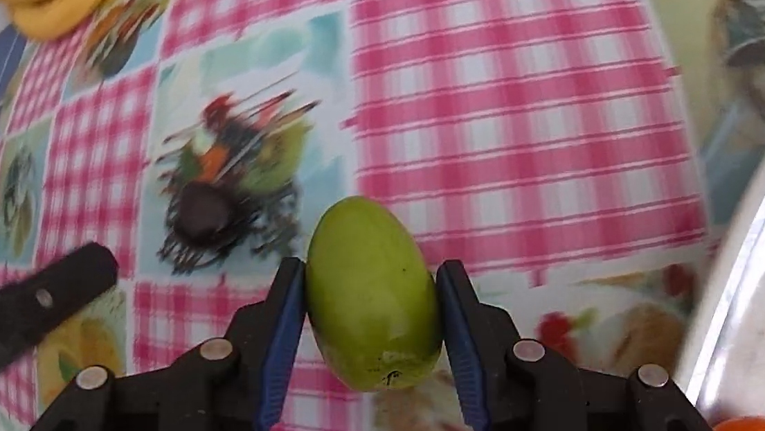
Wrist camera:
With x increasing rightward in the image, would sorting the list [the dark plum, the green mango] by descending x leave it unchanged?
no
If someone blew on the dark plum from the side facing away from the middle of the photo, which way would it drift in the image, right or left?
right
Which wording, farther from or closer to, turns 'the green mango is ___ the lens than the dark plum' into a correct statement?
closer to
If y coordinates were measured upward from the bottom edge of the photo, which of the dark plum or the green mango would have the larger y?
the dark plum
